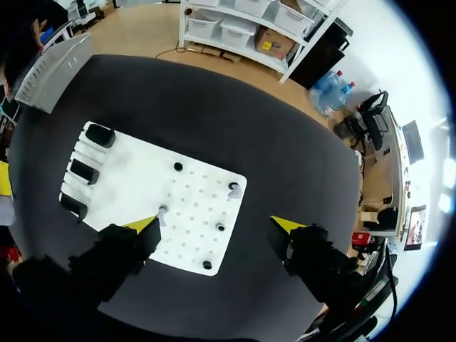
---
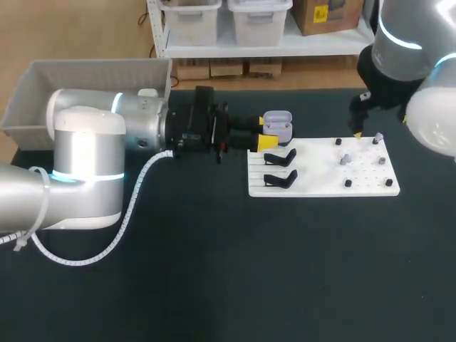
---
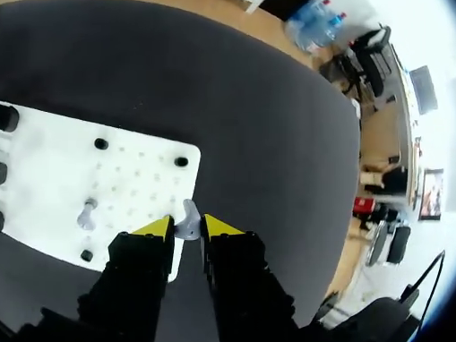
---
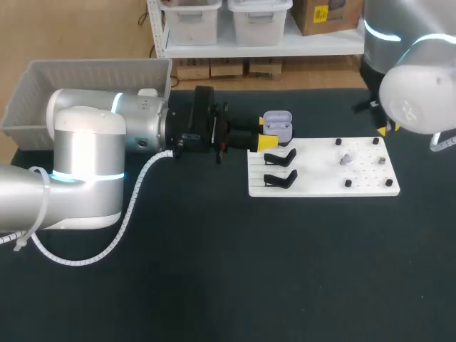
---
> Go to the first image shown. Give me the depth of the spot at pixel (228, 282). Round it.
0.18 metres from the camera.
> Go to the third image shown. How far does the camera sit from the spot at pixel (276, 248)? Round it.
Its depth is about 0.25 metres.
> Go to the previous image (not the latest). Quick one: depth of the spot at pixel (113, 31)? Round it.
That's 0.15 metres.
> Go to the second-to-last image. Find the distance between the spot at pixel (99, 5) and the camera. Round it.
The spot at pixel (99, 5) sits about 0.13 metres away.
